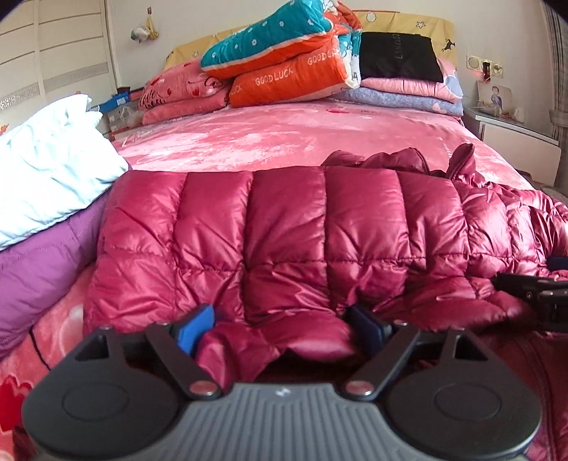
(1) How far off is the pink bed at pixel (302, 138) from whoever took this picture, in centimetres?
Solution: From the viewpoint of this photo, the pink bed at pixel (302, 138) is 46.4 centimetres away.
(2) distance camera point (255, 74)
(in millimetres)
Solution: Looking through the camera, point (255, 74) is about 906 millimetres away.
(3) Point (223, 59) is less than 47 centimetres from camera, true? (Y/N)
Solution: N
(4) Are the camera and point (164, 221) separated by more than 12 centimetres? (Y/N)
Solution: Y
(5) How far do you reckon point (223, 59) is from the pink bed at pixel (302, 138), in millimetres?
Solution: The vector from point (223, 59) to the pink bed at pixel (302, 138) has a length of 786 millimetres.
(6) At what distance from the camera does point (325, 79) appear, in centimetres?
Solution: The camera is separated from point (325, 79) by 79.9 centimetres.
